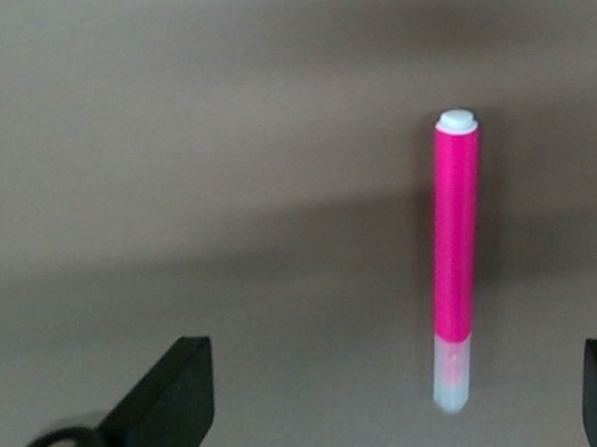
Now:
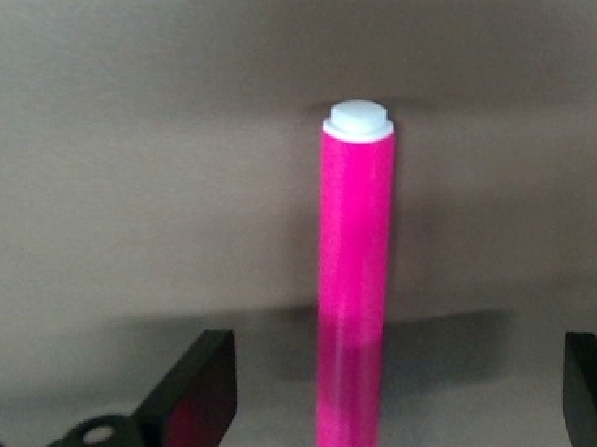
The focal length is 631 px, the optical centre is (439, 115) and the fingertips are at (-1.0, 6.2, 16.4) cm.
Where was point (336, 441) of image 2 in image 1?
[448, 313]
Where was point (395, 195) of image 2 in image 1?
[479, 167]
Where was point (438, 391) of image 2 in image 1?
[508, 284]
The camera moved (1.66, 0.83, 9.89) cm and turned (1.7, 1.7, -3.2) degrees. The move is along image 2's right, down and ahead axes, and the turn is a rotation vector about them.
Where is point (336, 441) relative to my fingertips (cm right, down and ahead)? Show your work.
Match in image 1: (448, 313)
Lens distortion: small
Without the rotation = (448, 313) rotated by (-1.7, -1.7, 3.2) degrees = (418, 333)
Disparity in y = 333 − 441 = -108 px
Pixels from centre = 333 − 115 = 218 px
Depth = (focal length × move down − pixels from centre × move ahead) ÷ disparity = (631 × 0.83 − 218 × 9.89) ÷ (-108) = (523.73 − 2156.02) ÷ (-108) = -1632.29 ÷ (-108) = 15.1 cm
Right of the camera = (x − centre x) × depth ÷ focal length = (336 − 439) × 15.1 ÷ 631 = -2.5 cm
Down from the camera = (y − centre y) × depth ÷ focal length = (441 − 115) × 15.1 ÷ 631 = 7.8 cm
From the fingertips = (right, down, depth) − fingertips = (-2.5, 7.8, 15.1) − (-1.0, 6.2, 16.4) = (-1.5, 1.6, -1.3) cm
Is that point where the fingertips would close? maybe
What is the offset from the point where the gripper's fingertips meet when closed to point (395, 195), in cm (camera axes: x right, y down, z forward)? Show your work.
Match in image 1: (479, 167)
Lens distortion: small
Without the rotation = (479, 167) rotated by (-1.7, -1.7, 3.2) degrees = (457, 187)
Disparity in x = 457 − 395 = 62 px
Pixels from centre = 457 − 439 = 18 px
Depth = (focal length × move right − pixels from centre × move ahead) ÷ disparity = (631 × 1.66 − 18 × 9.89) ÷ 62 = (1047.46 − 178.02) ÷ 62 = 869.44 ÷ 62 = 14.0 cm
Right of the camera = (x − centre x) × depth ÷ focal length = (395 − 439) × 14.0 ÷ 631 = -1.0 cm
Down from the camera = (y − centre y) × depth ÷ focal length = (195 − 115) × 14.0 ÷ 631 = 1.8 cm
From the fingertips = (right, down, depth) − fingertips = (-1.0, 1.8, 14.0) − (-1.0, 6.2, 16.4) = (0.0, -4.4, -2.4) cm
Is that point where the fingertips would close? no
